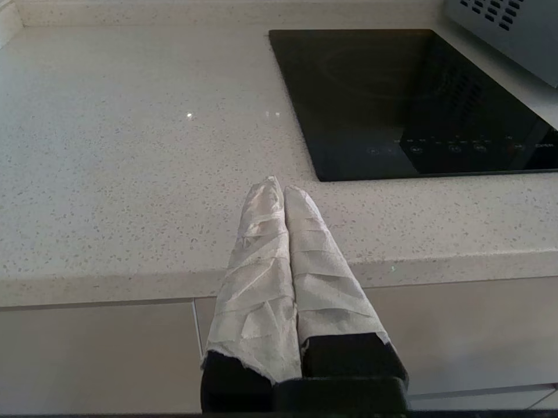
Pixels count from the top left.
Prompt: Find the depth of the spot at column 428, row 174. Answer in cm. Digits only.
Response: 40.5

Prompt: How far does the camera sit from the spot at column 102, row 122 (cm)? Digits only.
Response: 44.1

Prompt: Please tell me the depth of the spot at column 158, row 386 as seen from the camera. Answer in cm. Digits only.
Response: 39.4

Prompt: Along the viewing direction, how far away is the spot at column 332, row 70 (cm)? Digits only.
Response: 57.9

Prompt: farther from camera: the spot at column 344, row 76 or the spot at column 181, row 120?
Response: spot at column 344, row 76

Prompt: So how far away from us is the spot at column 228, row 183 in this picture (cm)? Digits only.
Response: 37.3

Prompt: From the spot at column 181, row 120, how far is the spot at column 158, row 386 (cm)? Digits only.
Response: 30.8

